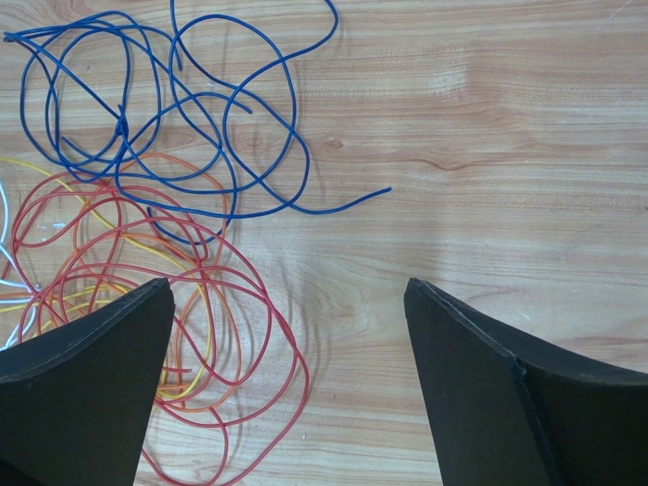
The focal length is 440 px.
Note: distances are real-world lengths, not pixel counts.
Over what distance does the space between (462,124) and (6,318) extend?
295 mm

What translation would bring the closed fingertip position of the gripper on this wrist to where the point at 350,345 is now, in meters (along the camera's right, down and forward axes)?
(0.026, 0.038, 0.083)

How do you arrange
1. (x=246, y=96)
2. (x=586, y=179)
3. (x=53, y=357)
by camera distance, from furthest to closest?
(x=246, y=96), (x=586, y=179), (x=53, y=357)

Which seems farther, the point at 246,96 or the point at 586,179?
the point at 246,96

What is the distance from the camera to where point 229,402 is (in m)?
0.238

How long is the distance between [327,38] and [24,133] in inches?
7.92

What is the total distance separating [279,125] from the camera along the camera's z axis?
0.242 meters

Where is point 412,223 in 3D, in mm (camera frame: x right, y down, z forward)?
(45, -10, 230)

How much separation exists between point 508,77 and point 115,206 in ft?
0.751

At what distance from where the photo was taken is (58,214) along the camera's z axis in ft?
0.845

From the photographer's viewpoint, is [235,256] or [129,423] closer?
[129,423]

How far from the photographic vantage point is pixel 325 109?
239mm

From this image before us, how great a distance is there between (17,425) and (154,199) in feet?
0.662

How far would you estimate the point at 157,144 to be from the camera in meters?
0.251

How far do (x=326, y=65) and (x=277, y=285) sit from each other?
125 millimetres

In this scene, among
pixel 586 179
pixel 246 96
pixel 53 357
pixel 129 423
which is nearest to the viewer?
pixel 53 357

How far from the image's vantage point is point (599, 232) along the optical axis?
8.62 inches

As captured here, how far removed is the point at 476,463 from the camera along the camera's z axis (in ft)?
0.313

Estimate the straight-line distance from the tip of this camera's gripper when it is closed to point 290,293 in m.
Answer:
0.089

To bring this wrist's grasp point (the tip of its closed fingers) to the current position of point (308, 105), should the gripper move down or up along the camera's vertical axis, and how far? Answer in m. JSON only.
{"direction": "up", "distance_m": 0.093}

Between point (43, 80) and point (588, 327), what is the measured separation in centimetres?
34.2

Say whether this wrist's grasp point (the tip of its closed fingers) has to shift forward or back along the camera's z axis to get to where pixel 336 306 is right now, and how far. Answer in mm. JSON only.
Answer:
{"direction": "forward", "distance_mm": 84}

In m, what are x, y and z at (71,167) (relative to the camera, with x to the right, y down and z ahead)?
(-0.156, -0.047, 0.256)

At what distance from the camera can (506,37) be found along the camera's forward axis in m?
0.228

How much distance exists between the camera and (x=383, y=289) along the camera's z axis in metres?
0.231

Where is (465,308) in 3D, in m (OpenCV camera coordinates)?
(0.036, 0.017, 0.115)

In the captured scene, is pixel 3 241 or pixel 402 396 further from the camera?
pixel 3 241
